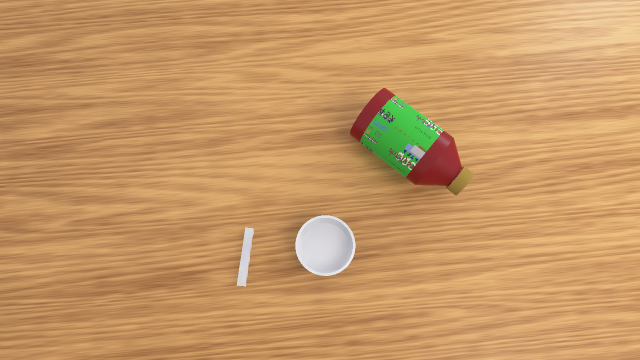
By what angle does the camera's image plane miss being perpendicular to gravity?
16 deg
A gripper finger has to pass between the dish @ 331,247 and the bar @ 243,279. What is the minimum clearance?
0.051 meters
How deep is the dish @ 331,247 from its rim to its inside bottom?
0.017 meters
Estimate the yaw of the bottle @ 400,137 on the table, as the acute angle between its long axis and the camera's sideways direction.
40 deg
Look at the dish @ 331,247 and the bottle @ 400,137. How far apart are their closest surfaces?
0.081 meters
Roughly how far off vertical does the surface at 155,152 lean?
90 deg
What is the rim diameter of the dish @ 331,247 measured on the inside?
0.058 meters
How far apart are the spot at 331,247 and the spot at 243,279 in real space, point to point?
0.101 meters
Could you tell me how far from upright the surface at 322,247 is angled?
90 deg
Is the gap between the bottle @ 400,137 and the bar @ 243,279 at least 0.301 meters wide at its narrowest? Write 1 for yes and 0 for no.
0
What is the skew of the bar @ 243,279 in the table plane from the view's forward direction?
5 deg
